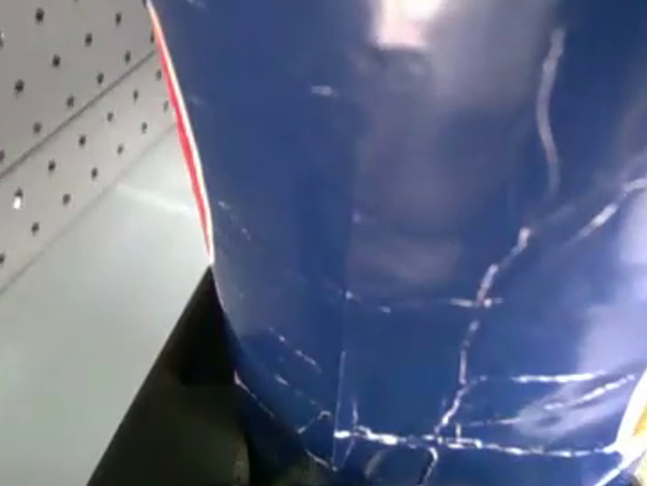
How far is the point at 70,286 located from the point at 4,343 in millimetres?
41

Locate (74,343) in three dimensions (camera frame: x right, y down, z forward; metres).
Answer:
(-0.118, 0.048, 0.282)

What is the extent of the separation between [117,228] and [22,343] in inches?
3.19

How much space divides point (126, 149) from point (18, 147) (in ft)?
0.26

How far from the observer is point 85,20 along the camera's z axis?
0.985 ft

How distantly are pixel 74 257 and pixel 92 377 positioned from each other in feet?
0.26

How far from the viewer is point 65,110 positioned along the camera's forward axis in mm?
309

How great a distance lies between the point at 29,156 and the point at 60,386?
0.12 m

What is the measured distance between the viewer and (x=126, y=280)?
0.31m

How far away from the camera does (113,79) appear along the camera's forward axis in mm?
334

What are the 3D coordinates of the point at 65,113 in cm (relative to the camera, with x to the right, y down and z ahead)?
(-13.5, -6.7, 31.0)

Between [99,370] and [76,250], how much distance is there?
3.19 inches

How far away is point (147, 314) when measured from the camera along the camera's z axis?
0.965 feet

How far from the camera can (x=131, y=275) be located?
0.31m

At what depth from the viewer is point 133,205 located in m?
0.35

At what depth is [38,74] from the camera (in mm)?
285

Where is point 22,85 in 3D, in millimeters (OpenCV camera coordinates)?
(-142, -75, 281)

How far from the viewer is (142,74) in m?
0.35
